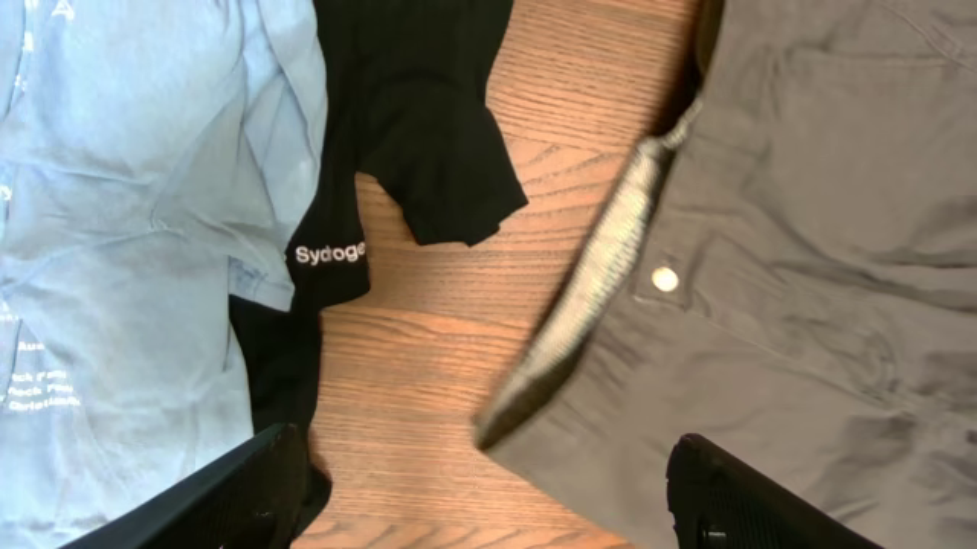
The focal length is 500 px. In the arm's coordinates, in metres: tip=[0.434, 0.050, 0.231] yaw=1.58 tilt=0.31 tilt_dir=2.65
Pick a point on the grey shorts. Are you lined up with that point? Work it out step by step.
Grey shorts: pixel (760, 321)
Spot straight below the gripper: (433, 261)
Offset right in the image ≈ 0.240 m
Offset up in the image ≈ -0.047 m
Image right, in the arm's axes = (cos(yaw), sin(yaw)) = (cos(1.58), sin(1.58)) = (-0.009, 1.000)
Image up, in the arm's axes = (-sin(yaw), cos(yaw)) = (-1.000, -0.009)
Move = offset right · image right + offset up · image up = 0.240 · (-0.009, 1.000) + (-0.047) · (-1.000, -0.009) = (0.045, 0.240) m
Target = tip + move = (0.434, 0.050) + (0.045, 0.240) = (0.479, 0.290) m
Length of the move = √(0.045² + 0.240²) = 0.244 m
Lined up (within 0.02 m)? 0.244 ≥ 0.02, so no
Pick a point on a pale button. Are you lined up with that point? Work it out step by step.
Pale button: pixel (663, 275)
Spot straight below the gripper: (433, 261)
Offset right in the image ≈ 0.161 m
Offset up in the image ≈ -0.011 m
Image right, in the arm's axes = (cos(yaw), sin(yaw)) = (cos(1.58), sin(1.58)) = (-0.009, 1.000)
Image up, in the arm's axes = (-sin(yaw), cos(yaw)) = (-1.000, -0.009)
Move = offset right · image right + offset up · image up = 0.161 · (-0.009, 1.000) + (-0.011) · (-1.000, -0.009) = (0.010, 0.161) m
Target = tip + move = (0.434, 0.050) + (0.010, 0.161) = (0.444, 0.211) m
Length of the move = √(0.010² + 0.161²) = 0.161 m
Lined up (within 0.02 m)? 0.161 ≥ 0.02, so no
